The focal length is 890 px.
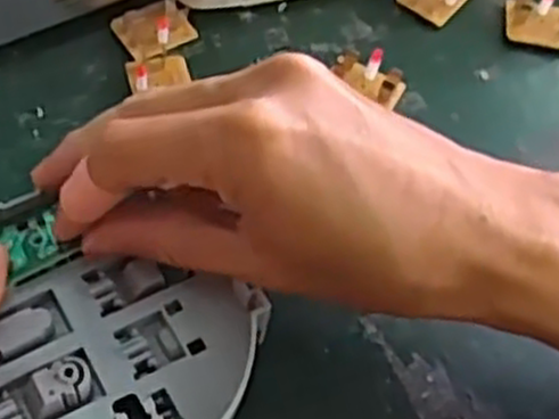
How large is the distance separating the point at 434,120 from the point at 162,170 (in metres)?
0.159

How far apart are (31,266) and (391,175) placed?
0.397 feet

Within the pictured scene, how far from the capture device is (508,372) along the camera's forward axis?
1.023 ft

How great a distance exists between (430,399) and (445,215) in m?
0.078

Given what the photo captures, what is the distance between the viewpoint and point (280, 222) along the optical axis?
244 mm

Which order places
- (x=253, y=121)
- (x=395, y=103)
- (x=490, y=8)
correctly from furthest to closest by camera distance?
(x=490, y=8) → (x=395, y=103) → (x=253, y=121)

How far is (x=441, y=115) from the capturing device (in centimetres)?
37.3

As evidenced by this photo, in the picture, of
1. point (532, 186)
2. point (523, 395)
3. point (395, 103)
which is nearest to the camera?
point (532, 186)

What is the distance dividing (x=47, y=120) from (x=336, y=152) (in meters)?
0.145

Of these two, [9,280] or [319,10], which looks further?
[319,10]

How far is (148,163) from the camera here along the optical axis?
24.8cm

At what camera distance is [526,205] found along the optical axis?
26.6 cm

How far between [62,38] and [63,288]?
12.6 centimetres

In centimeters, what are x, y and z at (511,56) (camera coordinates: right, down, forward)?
(9.9, -6.6, 39.7)

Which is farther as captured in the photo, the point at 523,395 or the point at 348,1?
the point at 348,1

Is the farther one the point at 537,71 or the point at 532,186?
the point at 537,71

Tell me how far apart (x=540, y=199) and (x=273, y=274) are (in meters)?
0.081

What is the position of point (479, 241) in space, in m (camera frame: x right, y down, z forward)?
(0.055, 0.009, 0.256)

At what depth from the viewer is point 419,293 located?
25.6 cm

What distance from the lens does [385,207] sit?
246mm

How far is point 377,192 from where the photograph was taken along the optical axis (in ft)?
0.807

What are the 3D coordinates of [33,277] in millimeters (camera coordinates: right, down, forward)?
(-82, 23, 288)

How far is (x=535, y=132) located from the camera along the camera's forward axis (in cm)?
37.3
